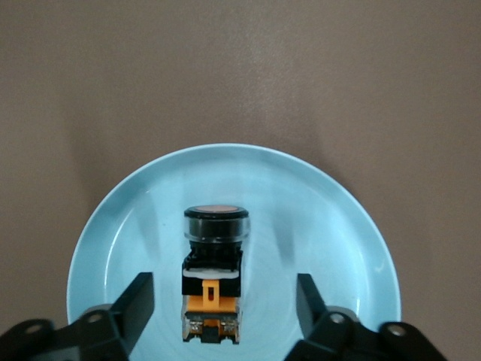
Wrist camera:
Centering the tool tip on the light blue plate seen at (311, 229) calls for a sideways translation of 2 inches to the right.
